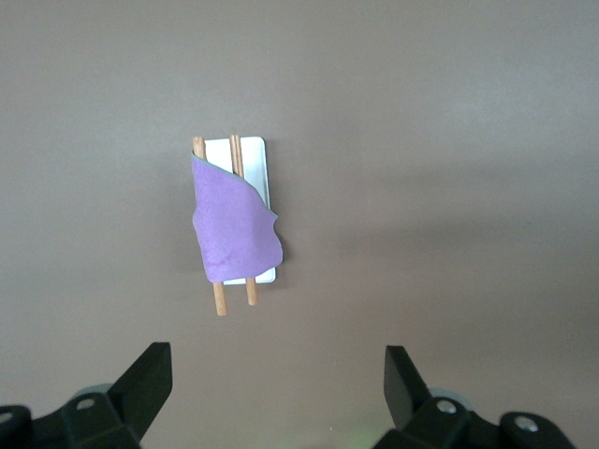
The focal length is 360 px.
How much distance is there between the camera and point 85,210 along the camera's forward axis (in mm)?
605

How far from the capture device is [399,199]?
1.928 ft

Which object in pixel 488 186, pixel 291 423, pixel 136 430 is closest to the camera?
pixel 136 430

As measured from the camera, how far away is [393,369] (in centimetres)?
13.7

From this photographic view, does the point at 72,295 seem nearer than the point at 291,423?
Yes

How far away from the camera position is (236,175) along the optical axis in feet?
1.575

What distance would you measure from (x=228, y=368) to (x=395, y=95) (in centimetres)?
54.4

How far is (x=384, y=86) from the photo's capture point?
0.553 metres

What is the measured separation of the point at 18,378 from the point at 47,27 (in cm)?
61.4

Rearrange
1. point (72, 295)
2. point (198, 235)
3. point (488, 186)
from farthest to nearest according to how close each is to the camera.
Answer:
1. point (72, 295)
2. point (488, 186)
3. point (198, 235)

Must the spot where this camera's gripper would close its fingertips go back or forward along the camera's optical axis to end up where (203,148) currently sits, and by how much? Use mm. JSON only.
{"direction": "forward", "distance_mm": 294}

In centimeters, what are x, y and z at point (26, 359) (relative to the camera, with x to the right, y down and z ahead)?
(-50.8, 24.2, 66.2)

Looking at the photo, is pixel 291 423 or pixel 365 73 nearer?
pixel 365 73

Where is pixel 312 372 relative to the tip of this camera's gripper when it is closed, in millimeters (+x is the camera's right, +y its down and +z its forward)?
(28, 199, 490)

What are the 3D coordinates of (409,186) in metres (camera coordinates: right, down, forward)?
(0.172, -0.067, 0.583)

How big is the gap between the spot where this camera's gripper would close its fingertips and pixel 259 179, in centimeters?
44.3

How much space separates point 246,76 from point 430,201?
35.2 cm

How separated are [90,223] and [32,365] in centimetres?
30.2

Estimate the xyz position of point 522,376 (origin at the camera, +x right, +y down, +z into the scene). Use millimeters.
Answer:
(394, 265, 643)

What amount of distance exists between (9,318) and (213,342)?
0.370 metres

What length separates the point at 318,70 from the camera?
55.2cm

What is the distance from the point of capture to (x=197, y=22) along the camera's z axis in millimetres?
543

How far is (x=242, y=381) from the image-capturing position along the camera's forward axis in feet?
2.171

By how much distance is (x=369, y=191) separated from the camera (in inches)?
23.08

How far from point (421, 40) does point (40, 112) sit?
605 millimetres

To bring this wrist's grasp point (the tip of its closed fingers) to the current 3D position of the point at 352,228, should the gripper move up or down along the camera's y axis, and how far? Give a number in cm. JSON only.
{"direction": "up", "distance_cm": 6.2}
